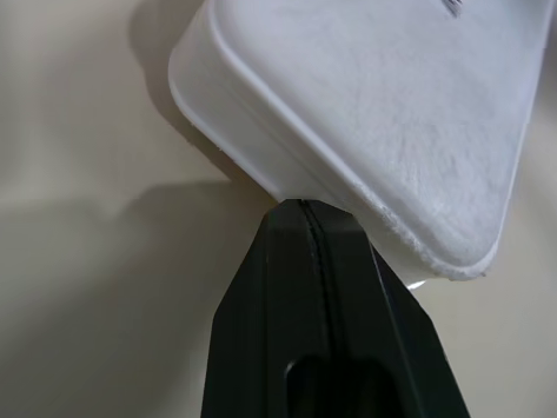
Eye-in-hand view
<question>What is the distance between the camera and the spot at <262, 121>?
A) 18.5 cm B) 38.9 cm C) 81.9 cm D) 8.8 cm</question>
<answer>D</answer>
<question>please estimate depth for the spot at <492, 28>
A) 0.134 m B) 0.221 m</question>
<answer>A</answer>
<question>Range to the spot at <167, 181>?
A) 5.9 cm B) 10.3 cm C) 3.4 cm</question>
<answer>B</answer>
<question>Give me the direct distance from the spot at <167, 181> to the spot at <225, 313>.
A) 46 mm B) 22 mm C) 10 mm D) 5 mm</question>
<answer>A</answer>
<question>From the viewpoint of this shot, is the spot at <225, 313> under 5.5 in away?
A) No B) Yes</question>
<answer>B</answer>
